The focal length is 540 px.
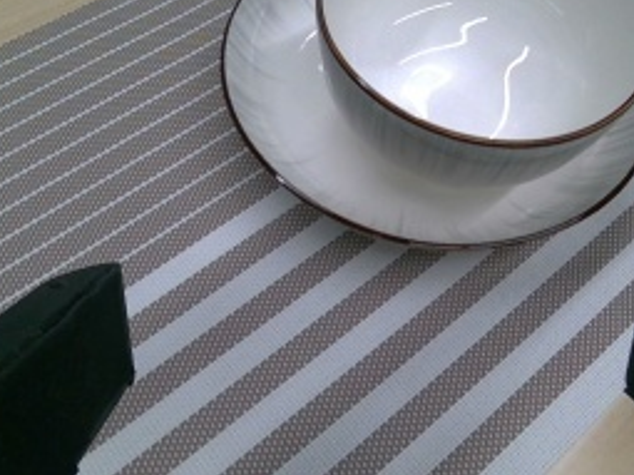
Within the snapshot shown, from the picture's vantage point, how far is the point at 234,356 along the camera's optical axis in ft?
0.664

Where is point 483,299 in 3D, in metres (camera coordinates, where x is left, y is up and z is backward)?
(-0.067, -0.025, -0.213)

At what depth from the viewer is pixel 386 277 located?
217 millimetres

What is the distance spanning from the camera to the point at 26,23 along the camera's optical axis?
11.06 inches

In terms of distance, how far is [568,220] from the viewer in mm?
192

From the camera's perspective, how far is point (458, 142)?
160 millimetres

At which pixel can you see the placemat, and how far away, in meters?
(326, 381), 0.198 meters

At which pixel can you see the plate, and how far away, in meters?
[302,147], 0.233 meters

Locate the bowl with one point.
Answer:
(488, 46)

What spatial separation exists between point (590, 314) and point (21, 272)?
0.748 feet

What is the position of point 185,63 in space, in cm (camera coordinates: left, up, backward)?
(6.4, 8.5, -26.8)

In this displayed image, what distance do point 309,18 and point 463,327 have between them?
16.4 centimetres

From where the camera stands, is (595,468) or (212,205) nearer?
(595,468)

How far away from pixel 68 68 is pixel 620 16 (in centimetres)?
23.9

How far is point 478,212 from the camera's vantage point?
0.221 metres

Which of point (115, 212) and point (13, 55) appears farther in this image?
point (13, 55)

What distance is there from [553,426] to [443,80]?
0.129 metres

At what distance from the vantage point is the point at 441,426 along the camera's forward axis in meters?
0.191

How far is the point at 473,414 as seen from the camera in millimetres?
193

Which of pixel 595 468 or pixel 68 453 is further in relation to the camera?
pixel 595 468
